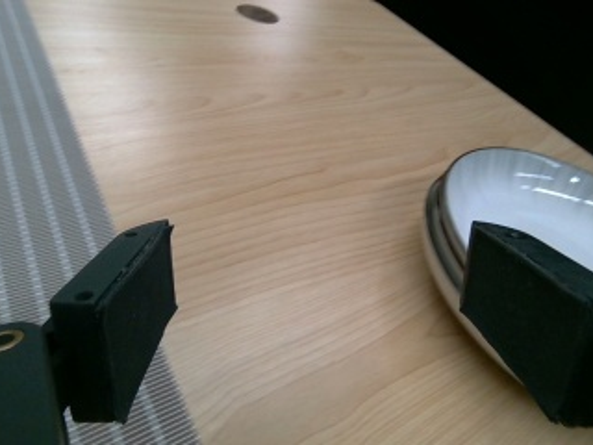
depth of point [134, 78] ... 29.3cm
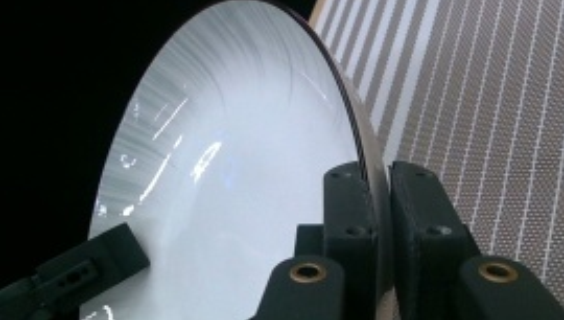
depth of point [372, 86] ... 32.4cm
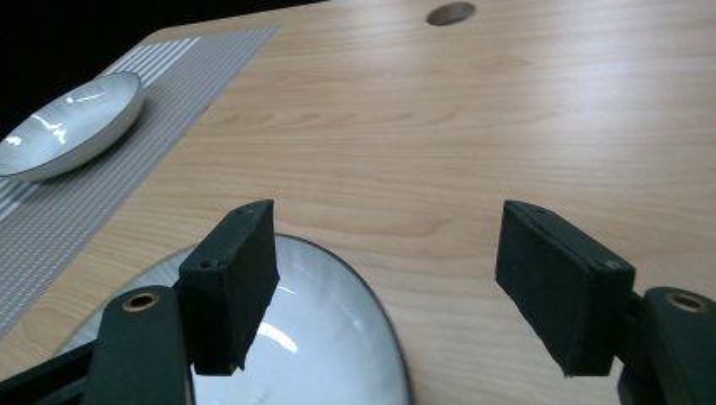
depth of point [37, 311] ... 26.3cm
